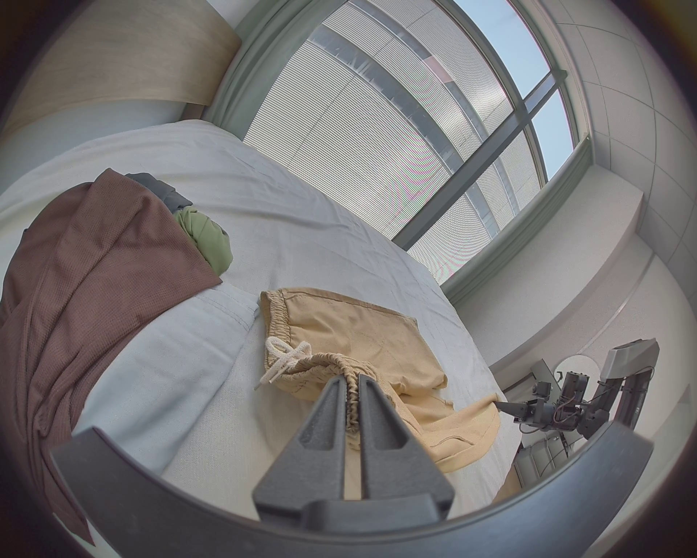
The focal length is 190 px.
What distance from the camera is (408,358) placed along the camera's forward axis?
0.393m

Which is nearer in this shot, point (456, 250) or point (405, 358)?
point (405, 358)

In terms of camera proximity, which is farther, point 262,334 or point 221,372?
point 262,334

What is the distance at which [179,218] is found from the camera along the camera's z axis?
20.2cm

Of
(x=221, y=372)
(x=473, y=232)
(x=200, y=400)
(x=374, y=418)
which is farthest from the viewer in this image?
(x=473, y=232)

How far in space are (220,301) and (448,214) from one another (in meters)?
1.599

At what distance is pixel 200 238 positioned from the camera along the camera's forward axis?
216mm

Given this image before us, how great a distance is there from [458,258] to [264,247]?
5.904 ft

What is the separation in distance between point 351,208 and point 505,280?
1.754 m

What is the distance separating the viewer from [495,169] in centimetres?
112.9

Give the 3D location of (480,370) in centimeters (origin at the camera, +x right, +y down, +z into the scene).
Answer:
(64.8, 44.1, 75.0)

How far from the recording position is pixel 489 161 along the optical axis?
1061 mm

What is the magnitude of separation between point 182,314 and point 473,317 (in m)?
2.235

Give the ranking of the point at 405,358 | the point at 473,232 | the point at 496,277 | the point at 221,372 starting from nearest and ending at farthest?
the point at 221,372, the point at 405,358, the point at 473,232, the point at 496,277

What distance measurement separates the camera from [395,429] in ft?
0.175

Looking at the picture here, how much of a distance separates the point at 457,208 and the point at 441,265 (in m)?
0.559

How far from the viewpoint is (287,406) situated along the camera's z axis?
199 millimetres

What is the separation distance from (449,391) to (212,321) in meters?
0.570

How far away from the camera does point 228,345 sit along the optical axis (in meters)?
0.186

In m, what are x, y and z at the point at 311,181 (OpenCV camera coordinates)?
(-0.229, -0.616, 1.089)

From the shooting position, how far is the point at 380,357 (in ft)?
1.173

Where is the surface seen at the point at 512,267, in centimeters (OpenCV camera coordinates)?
(175.1, -13.1, 161.1)

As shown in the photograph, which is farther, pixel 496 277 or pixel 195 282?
pixel 496 277
